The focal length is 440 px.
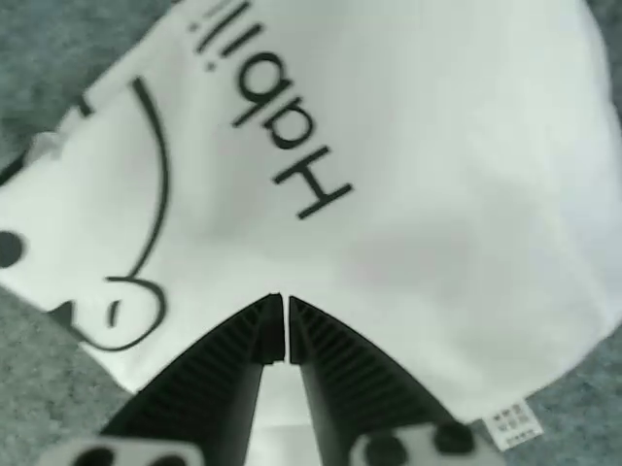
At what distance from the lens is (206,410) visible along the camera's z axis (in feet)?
0.288

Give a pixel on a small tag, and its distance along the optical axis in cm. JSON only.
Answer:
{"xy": [514, 422], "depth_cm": 17.1}

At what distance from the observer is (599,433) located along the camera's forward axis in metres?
0.175

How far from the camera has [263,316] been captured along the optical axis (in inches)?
4.81

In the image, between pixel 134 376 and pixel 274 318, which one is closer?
pixel 274 318

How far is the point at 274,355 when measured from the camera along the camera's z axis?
0.405 feet

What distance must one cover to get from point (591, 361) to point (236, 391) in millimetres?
134

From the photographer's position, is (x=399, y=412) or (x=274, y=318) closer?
(x=399, y=412)

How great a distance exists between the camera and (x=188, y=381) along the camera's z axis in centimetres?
9.5

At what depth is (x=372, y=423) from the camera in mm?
83

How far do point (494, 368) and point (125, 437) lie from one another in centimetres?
13.4

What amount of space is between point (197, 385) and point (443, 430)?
1.97 inches

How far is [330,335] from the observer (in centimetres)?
11.2

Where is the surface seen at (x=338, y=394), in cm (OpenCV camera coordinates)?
(0.7, 3.4, 9.1)

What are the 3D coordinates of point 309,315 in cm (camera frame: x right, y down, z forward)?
(0.2, 2.4, 12.2)

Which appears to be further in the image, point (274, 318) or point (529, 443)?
point (529, 443)

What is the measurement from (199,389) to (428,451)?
0.047 m

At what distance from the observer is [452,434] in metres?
0.075
